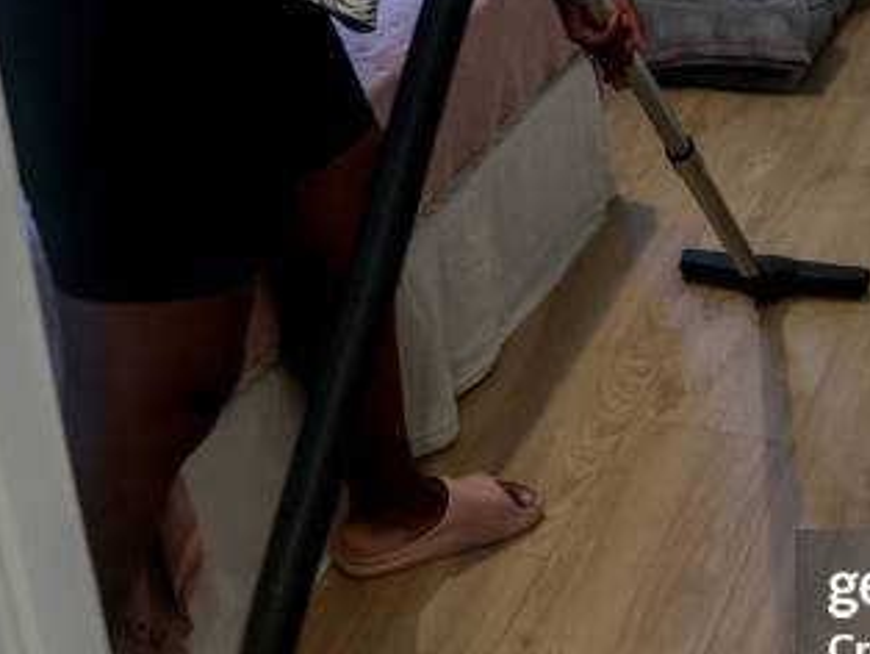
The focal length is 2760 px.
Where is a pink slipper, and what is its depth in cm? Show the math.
Position in the image: (455, 530)
Endpoints: (342, 569), (536, 494)
Apparent span = √((536 − 342)² + (569 − 494)²) = 208 px
True span ≈ 27.9 cm
Depth = focal length × true span ÷ apparent span = 2760 × 27.9 ÷ 208 = 370.2 cm
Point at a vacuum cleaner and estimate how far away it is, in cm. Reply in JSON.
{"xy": [694, 170], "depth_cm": 393.9}
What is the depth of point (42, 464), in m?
2.643
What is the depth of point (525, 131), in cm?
415.8
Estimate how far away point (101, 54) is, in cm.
295.8
